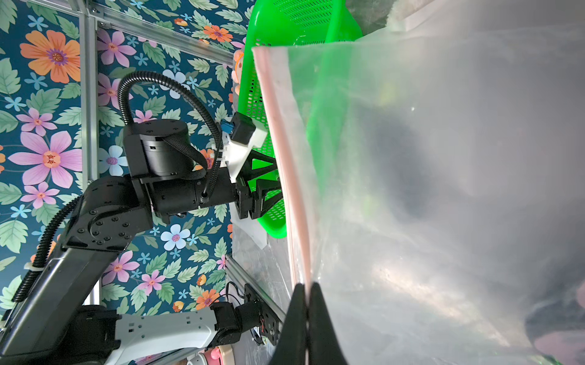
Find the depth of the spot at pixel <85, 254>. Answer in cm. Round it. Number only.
24
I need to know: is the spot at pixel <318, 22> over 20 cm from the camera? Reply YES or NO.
YES
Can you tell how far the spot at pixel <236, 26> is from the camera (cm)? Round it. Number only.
62
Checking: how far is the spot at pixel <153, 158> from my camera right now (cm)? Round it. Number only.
24
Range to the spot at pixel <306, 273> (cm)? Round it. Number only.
9
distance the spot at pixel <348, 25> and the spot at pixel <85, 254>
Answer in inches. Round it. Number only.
16
